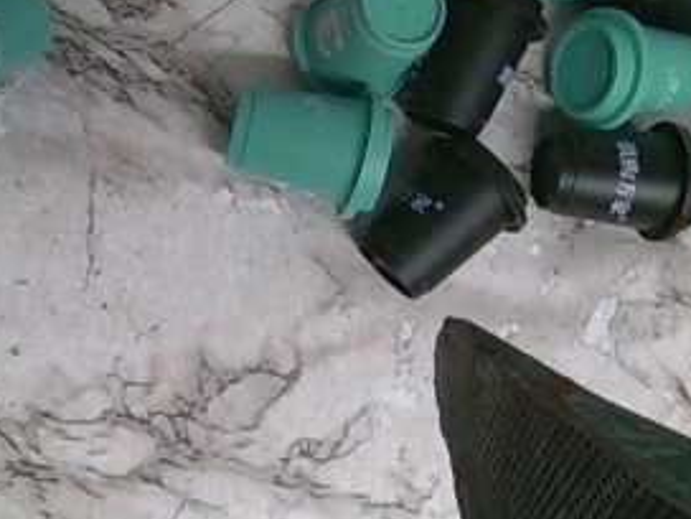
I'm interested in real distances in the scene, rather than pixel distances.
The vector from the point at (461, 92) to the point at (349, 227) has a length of 0.05 m.
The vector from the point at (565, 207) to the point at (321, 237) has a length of 0.07 m.
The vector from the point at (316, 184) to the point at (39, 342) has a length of 0.09 m.
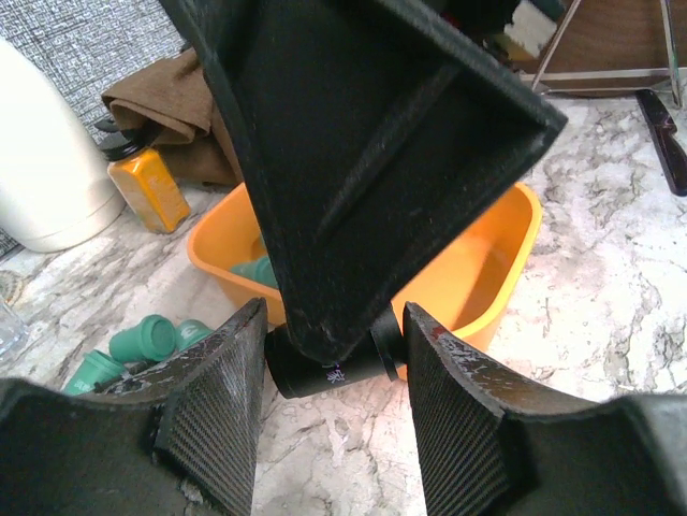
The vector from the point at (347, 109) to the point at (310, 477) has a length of 0.22 m.
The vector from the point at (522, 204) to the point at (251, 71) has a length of 0.25 m.
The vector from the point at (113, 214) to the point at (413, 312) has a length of 0.48 m.
